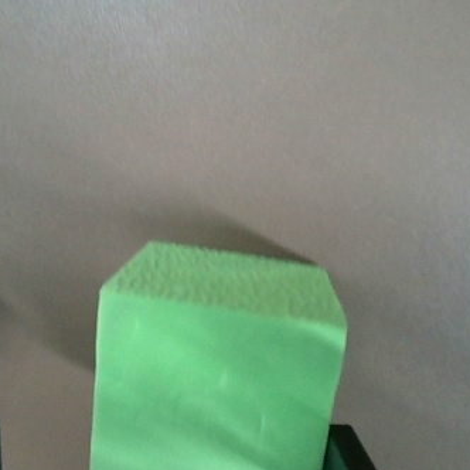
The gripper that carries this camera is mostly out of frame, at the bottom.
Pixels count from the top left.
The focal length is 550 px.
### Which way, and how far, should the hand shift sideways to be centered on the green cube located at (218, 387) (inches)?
0.6 right

